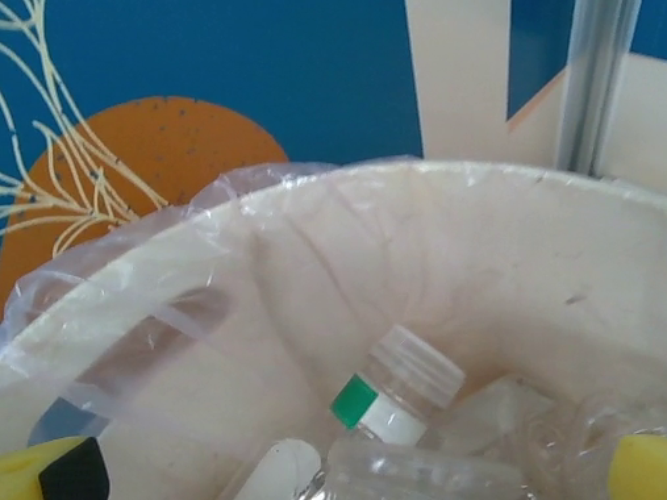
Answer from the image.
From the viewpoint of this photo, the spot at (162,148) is 23.0 centimetres away.
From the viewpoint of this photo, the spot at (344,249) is 20.2 centimetres away.
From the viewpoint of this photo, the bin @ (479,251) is 19.5 centimetres away.
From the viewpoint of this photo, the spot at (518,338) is 21.6 centimetres away.
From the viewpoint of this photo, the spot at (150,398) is 19.7 centimetres away.
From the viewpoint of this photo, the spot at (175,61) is 21.7 centimetres away.
